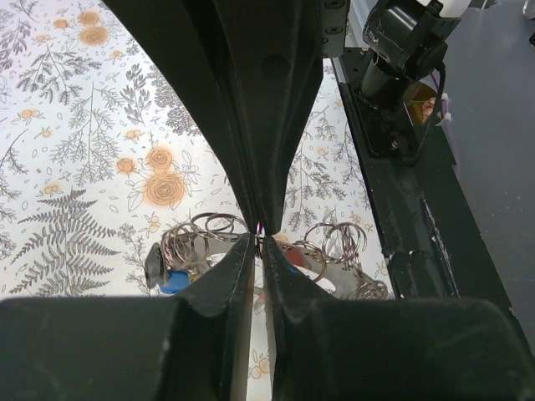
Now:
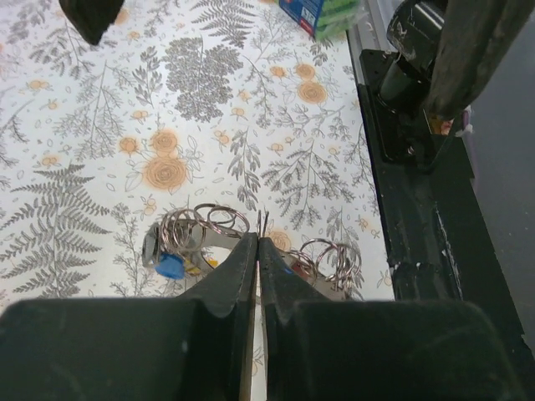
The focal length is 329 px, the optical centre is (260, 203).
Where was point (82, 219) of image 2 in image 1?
[90, 242]
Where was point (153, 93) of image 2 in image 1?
[143, 112]
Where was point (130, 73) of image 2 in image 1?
[118, 93]
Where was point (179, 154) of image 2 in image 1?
[175, 170]
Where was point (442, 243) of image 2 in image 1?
[431, 230]
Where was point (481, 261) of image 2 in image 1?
[468, 243]
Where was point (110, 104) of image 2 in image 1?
[103, 127]
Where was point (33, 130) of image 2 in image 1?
[31, 160]
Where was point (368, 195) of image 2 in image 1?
[358, 191]
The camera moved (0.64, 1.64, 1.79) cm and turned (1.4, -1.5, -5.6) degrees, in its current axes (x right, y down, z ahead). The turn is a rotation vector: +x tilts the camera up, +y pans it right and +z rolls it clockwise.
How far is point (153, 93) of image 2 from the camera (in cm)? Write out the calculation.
In image 1: (143, 112)
Lens distortion: small
Corrected for the turn = (143, 112) rotated by (-1.4, 1.5, 5.6) degrees = (162, 111)
Shift in y = 111 - 93 = 18 px
Pixels from centre = 111 - 203 = -92 px
Depth = (focal length * move down - pixels from centre * move ahead) / shift = (329 * 1.64 - (-92) * 1.79) / 18 = (539.56 - (-164.68)) / 18 = 704.24 / 18 = 39.1 cm
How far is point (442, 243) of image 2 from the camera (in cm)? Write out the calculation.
In image 1: (431, 230)
Lens distortion: small
Corrected for the turn = (431, 230) rotated by (-1.4, 1.5, 5.6) degrees = (439, 256)
Shift in y = 256 - 243 = 13 px
Pixels from centre = 256 - 203 = 53 px
Depth = (focal length * move down - pixels from centre * move ahead) / shift = (329 * 1.64 - 53 * 1.79) / 13 = (539.56 - 94.87) / 13 = 444.69 / 13 = 34.2 cm
